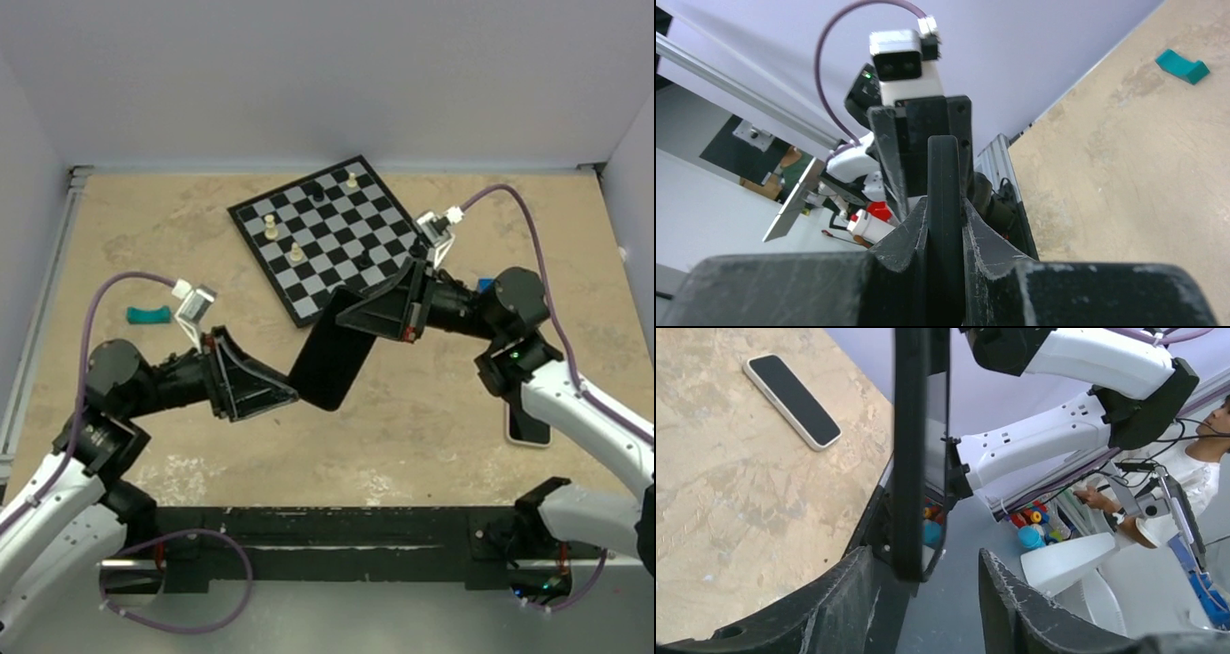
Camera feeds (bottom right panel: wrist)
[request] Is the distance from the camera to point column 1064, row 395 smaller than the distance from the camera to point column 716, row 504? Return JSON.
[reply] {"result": false}
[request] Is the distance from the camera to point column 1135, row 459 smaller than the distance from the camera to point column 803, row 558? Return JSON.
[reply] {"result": false}
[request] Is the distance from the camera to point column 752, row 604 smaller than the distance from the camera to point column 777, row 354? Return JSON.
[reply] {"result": true}
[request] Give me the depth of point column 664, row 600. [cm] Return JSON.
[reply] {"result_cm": 31}
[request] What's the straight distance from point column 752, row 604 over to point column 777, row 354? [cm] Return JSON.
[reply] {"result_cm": 38}
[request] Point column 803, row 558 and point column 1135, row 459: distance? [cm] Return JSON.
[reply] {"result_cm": 72}
